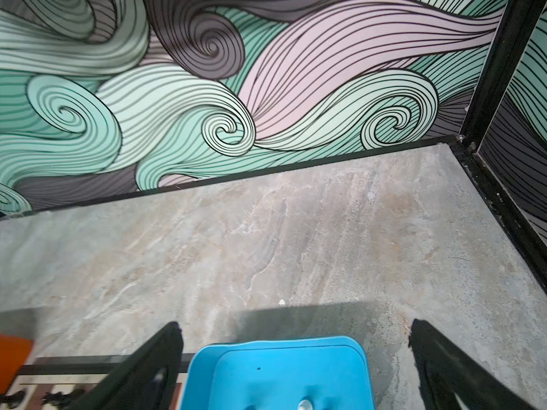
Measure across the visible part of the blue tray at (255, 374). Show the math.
Actual size ≈ 19.4 cm
Opposite edges: (188, 373), (368, 373)
Size in pixels = 368 - 188 = 180 px
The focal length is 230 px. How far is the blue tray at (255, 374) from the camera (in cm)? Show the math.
Distance = focal length · actual size / size in pixels = 230 · 19.4 / 180 = 24.8 cm
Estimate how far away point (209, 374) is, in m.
0.276
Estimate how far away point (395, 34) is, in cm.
36.3
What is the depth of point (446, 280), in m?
0.297
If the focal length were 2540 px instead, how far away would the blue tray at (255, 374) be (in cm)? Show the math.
Distance = focal length · actual size / size in pixels = 2540 · 19.4 / 180 = 273.8 cm
